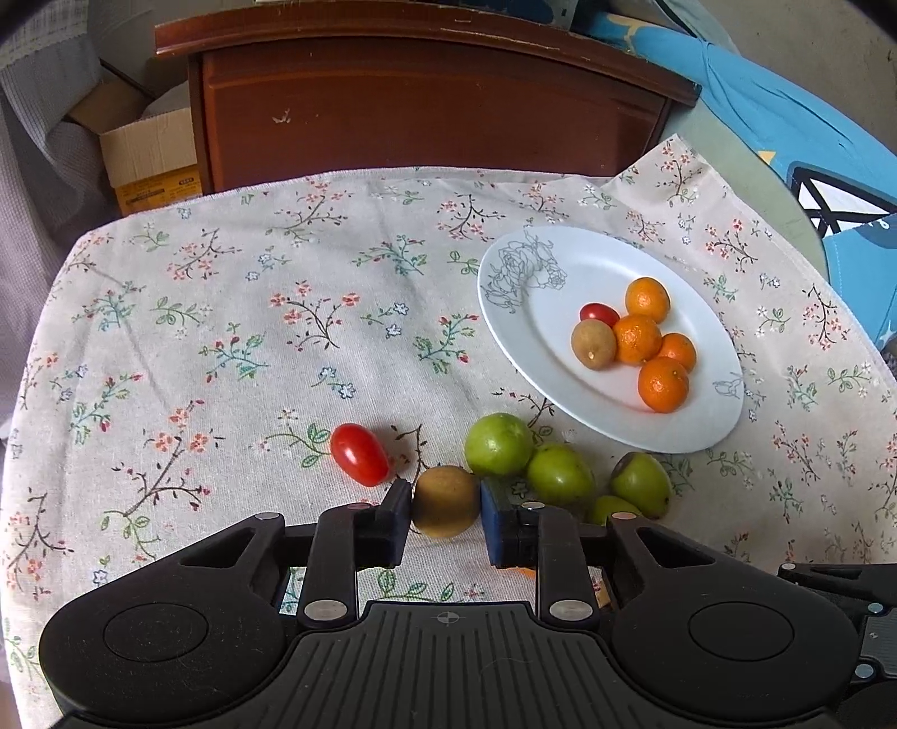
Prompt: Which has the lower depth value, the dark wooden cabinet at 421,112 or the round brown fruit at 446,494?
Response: Going with the round brown fruit.

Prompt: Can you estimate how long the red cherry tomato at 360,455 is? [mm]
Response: I'd put the red cherry tomato at 360,455 at 31 millimetres.

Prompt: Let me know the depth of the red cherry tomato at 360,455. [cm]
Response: I'd say 17.2 centimetres.

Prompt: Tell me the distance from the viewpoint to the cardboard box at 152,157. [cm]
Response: Around 31.7 centimetres.

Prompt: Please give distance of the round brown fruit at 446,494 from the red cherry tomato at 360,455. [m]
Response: I'd say 0.048 metres.

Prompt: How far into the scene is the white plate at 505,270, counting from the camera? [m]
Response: Depth: 0.268 metres.

